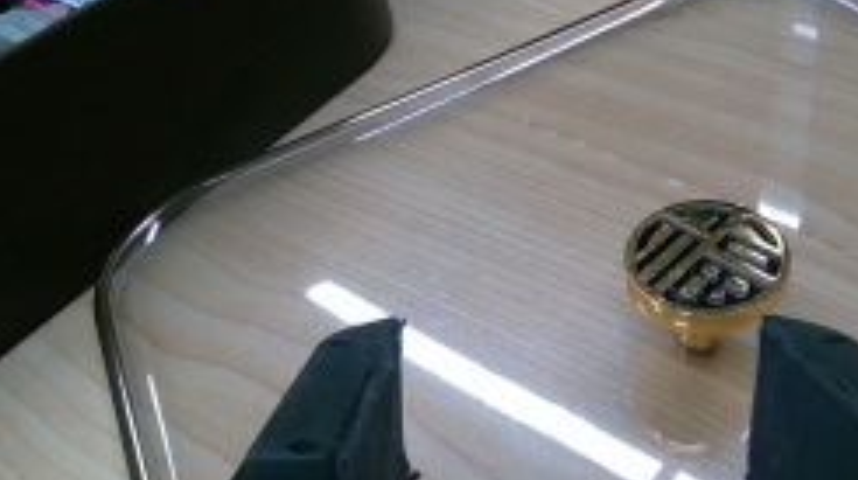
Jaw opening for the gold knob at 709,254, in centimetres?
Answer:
3.4 centimetres
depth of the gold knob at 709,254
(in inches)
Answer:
6.0 inches
